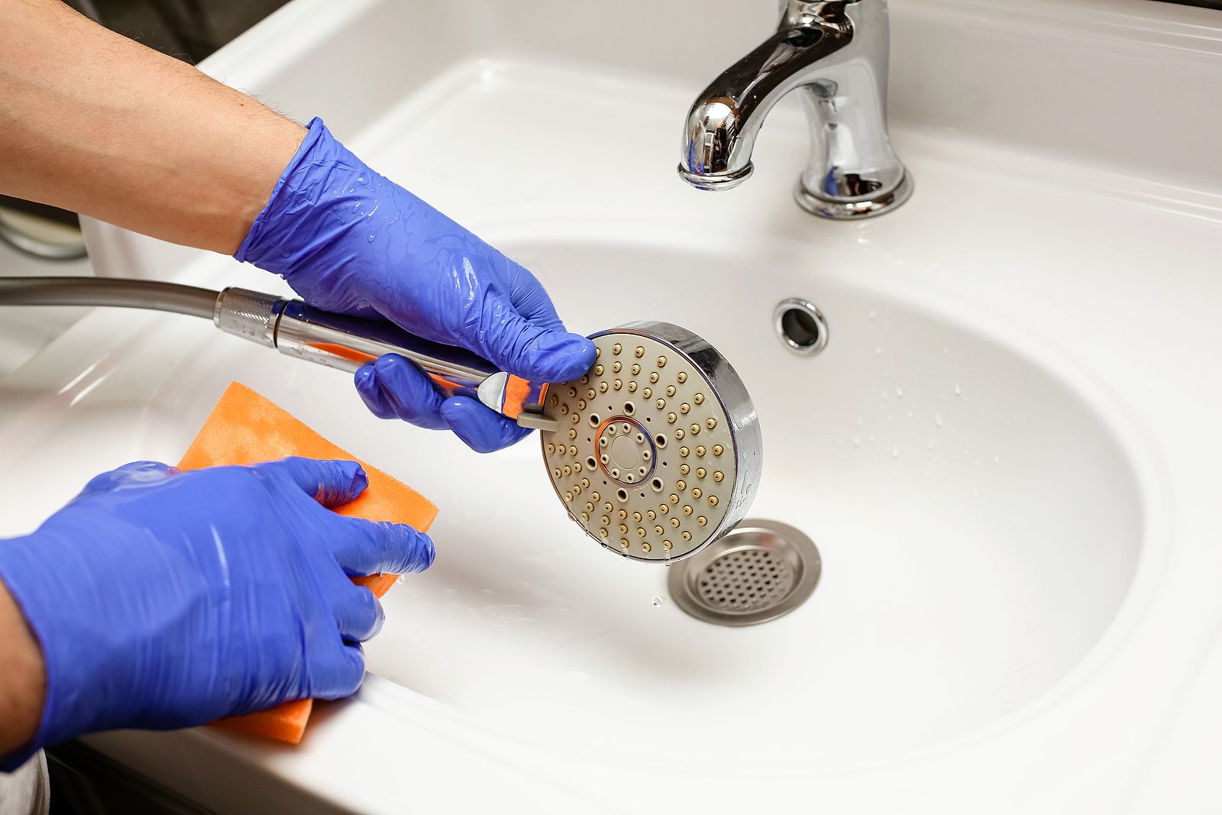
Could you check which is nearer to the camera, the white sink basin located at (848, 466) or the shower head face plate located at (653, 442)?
the shower head face plate
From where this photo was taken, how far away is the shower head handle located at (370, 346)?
68.6 cm
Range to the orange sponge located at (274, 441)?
68.8 cm
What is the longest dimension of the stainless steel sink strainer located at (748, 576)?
7.2 cm
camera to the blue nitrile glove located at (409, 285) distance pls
68.9 cm
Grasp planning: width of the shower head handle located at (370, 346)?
2.3 cm
